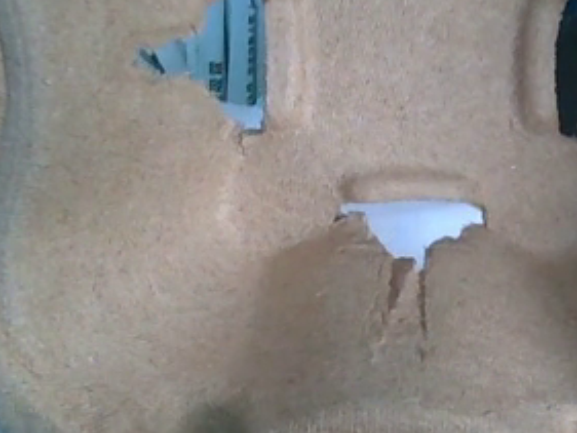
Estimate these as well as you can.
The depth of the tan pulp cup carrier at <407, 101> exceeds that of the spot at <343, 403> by twenty-five millimetres.
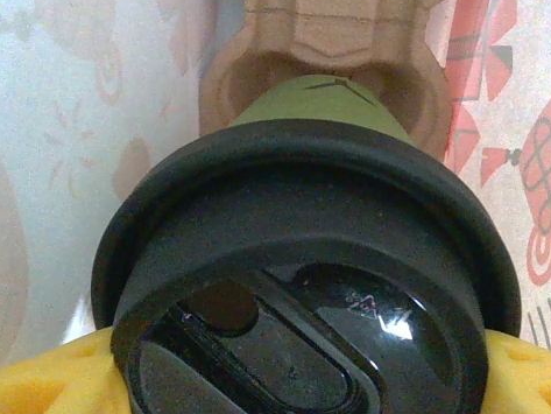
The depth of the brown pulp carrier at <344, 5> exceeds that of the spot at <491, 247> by eighty-six millimetres.
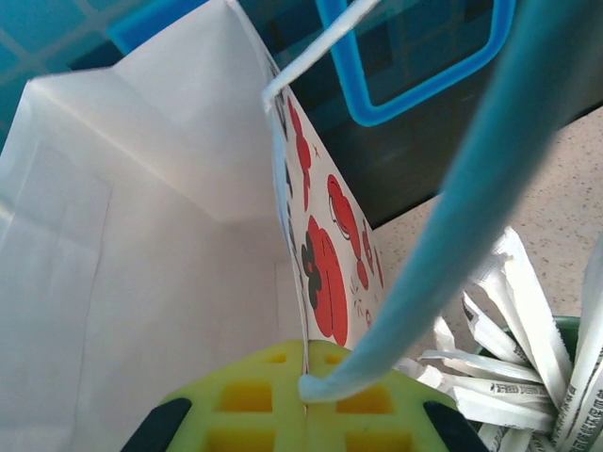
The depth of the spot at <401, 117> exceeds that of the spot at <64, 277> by one hundred twenty-nine millimetres.
